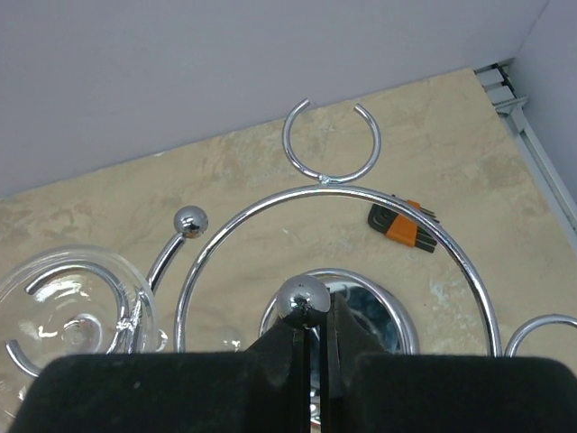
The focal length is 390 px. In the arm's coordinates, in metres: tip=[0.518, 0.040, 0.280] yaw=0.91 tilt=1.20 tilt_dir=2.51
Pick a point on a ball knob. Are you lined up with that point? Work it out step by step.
Ball knob: at (302, 304)
Where the gripper would land if it went straight down: (337, 345)
Error right in the picture: about -0.003 m
Error up in the picture: about -0.010 m, ignoring height (the point only appears above the landing spot because of the viewpoint)
Picture right, in the arm's axes = (cos(yaw), sin(yaw)) = (cos(0.91), sin(0.91)) = (0.614, 0.790)
Picture up, in the arm's axes = (-sin(yaw), cos(yaw)) = (-0.790, 0.614)
Move = error right * picture right + error up * picture up = -0.003 * (0.614, 0.790) + (-0.010) * (-0.790, 0.614) = (0.006, -0.009) m
New position = tip + move = (0.518, 0.040) + (0.006, -0.009) = (0.524, 0.031) m
Distance to move = sqrt(0.006^2 + (-0.009)^2) = 0.011 m
Lined up (within 0.02 m)? 0.011 < 0.02, so yes
